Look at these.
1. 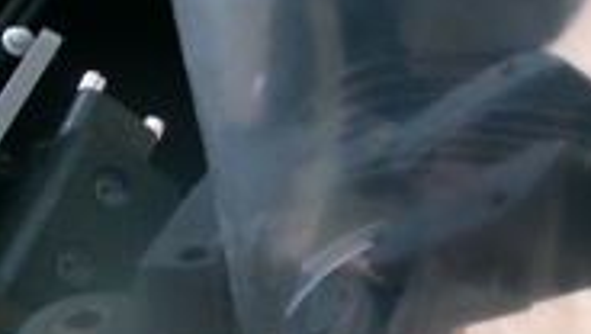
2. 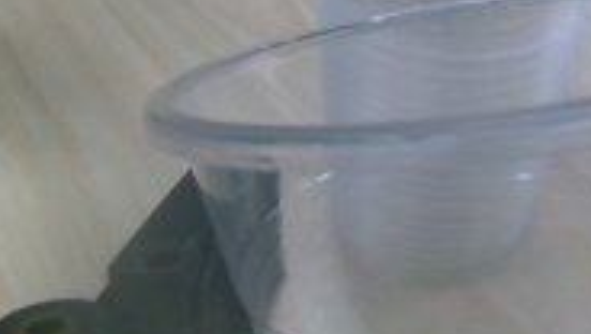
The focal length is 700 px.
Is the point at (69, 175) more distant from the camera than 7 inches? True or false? true
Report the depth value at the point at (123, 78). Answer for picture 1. Approximately 43.6 inches.
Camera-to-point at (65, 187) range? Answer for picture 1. Estimated at 6.6 inches.
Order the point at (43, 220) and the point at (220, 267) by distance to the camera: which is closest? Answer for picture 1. That would be the point at (220, 267).
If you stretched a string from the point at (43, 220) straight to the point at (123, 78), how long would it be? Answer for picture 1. My estimate is 38.4 inches.
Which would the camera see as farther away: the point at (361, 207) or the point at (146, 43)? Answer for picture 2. The farther one is the point at (146, 43).
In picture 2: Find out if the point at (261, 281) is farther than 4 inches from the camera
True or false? false
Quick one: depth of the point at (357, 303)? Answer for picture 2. It's about 2.7 inches away.
